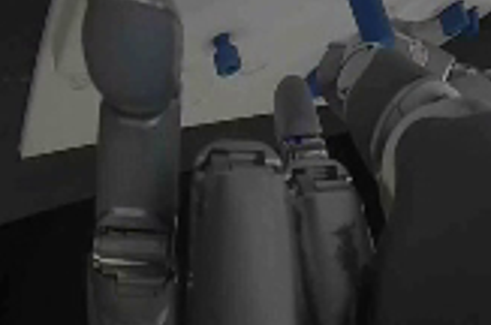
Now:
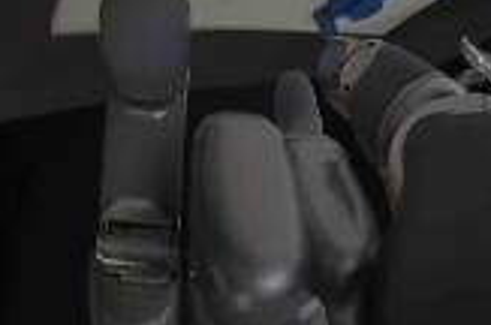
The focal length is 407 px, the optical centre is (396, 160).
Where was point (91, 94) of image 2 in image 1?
[67, 195]
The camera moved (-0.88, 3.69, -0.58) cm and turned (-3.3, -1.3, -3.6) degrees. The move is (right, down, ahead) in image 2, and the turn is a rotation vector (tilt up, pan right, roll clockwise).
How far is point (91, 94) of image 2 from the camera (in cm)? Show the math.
In image 1: (67, 195)
Lens distortion: too large to triangulate
Estimated depth ≈ 30.0 cm
